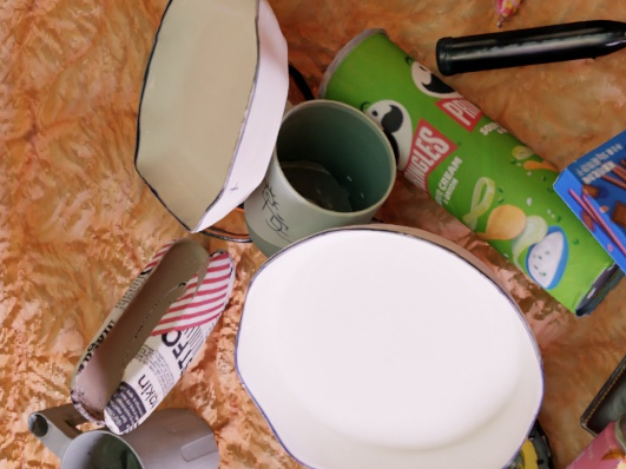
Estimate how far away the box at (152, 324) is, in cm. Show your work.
Opposite edges: (222, 250), (96, 423)
True span parallel to the image plane ≈ 16.3 cm
Apparent span = √((222 − 96)² + (423 − 250)²) = 214 px
Focal length ≈ 1080 px
Depth = focal length × true span ÷ apparent span = 1080 × 16.3 ÷ 214 = 82.3 cm
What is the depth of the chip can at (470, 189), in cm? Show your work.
Opposite edges: (337, 57), (618, 283)
True span parallel to the image plane ≈ 24.3 cm
Apparent span = √((618 − 337)² + (283 − 57)²) = 361 px
Depth = focal length × true span ÷ apparent span = 1080 × 24.3 ÷ 361 = 72.7 cm
